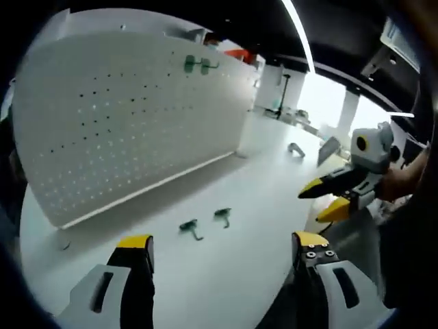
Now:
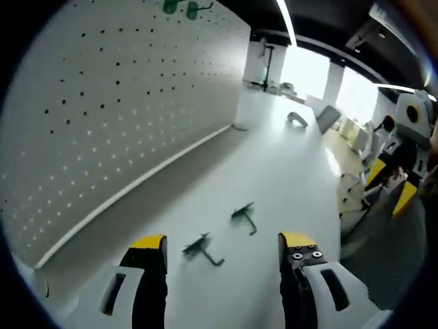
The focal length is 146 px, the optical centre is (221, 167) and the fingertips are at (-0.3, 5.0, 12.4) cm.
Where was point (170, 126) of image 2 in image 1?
[172, 150]
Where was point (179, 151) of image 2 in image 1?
[180, 171]
